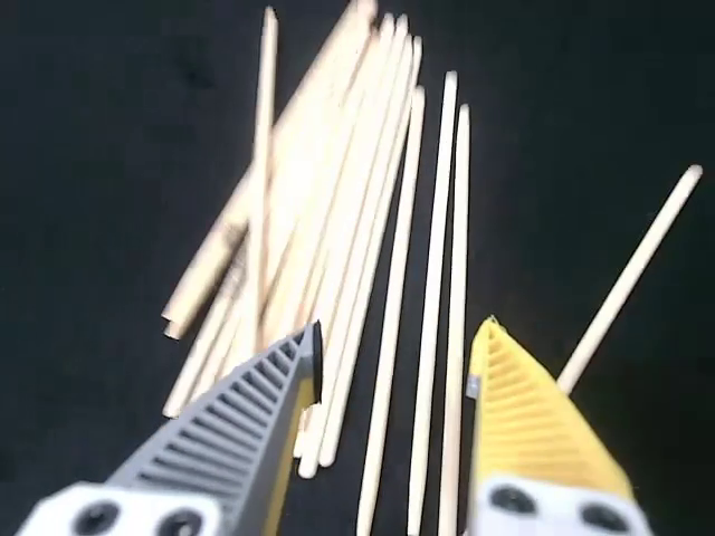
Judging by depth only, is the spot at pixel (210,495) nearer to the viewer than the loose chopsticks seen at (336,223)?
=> yes
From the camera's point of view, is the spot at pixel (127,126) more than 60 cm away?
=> no
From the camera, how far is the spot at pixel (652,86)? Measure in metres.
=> approx. 0.238 m
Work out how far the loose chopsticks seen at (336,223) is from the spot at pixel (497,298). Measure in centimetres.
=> approx. 7.3 cm
